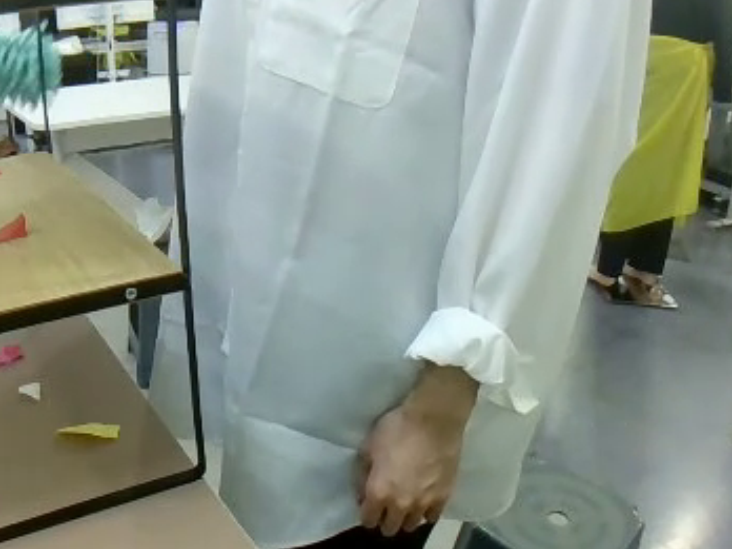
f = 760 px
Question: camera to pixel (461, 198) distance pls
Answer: The camera is 590 mm from pixel (461, 198).

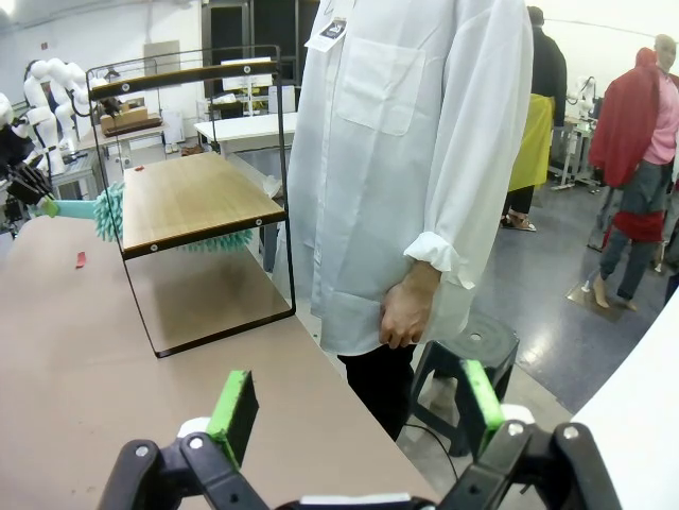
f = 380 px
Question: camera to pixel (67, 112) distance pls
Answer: The camera is 2252 mm from pixel (67, 112).

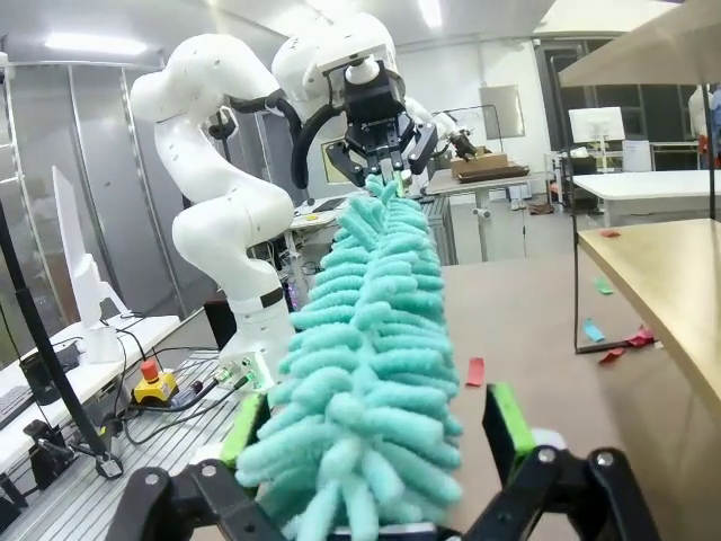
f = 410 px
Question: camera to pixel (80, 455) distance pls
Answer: The camera is 648 mm from pixel (80, 455).

